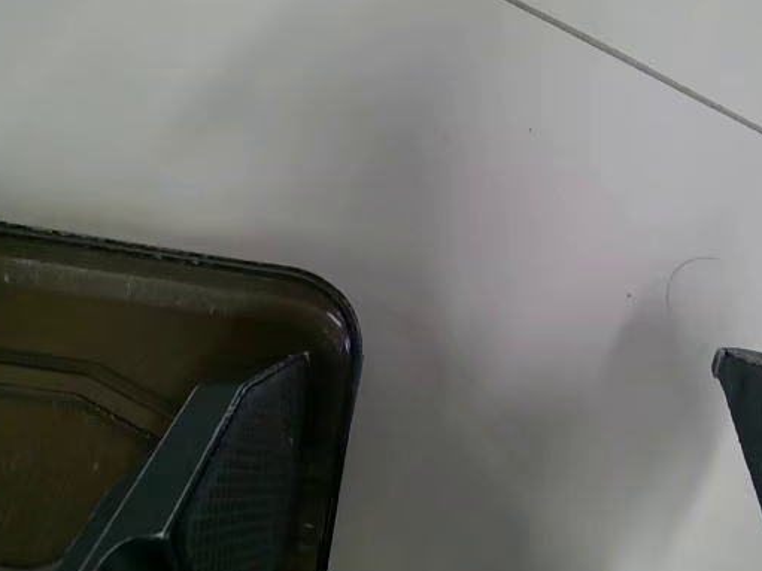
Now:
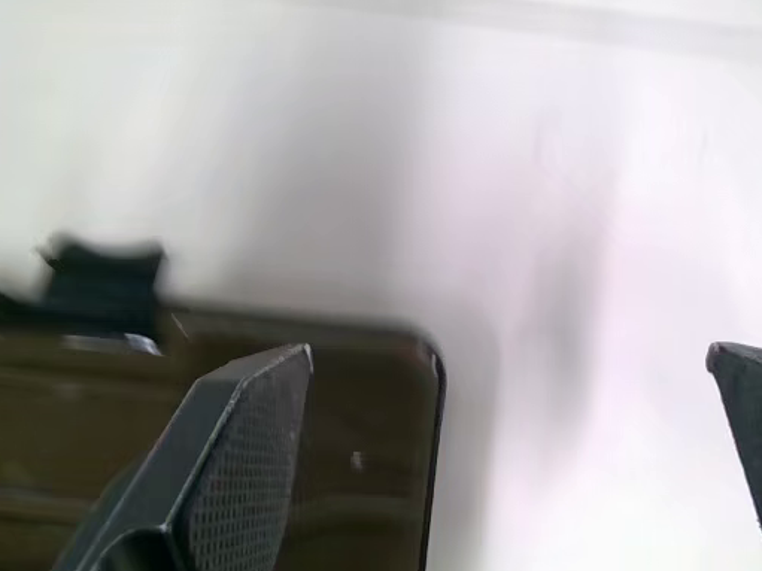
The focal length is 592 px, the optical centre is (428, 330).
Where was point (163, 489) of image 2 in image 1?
on the gripper
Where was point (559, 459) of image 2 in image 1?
out of view
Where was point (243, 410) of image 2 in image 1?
on the gripper
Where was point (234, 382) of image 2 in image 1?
on the gripper
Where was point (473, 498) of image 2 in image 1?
out of view
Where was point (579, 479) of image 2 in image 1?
out of view
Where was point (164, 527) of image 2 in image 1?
on the gripper
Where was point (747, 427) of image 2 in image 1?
on the gripper
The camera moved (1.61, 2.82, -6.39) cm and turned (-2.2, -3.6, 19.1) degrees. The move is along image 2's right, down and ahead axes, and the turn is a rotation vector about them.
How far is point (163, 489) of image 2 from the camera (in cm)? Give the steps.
Match in image 1: it moves with the camera, so can't triangulate
Depth ≈ 6.0 cm
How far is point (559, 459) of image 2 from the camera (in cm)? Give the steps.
Match in image 1: out of view, so can't triangulate
Depth ≈ 14.9 cm
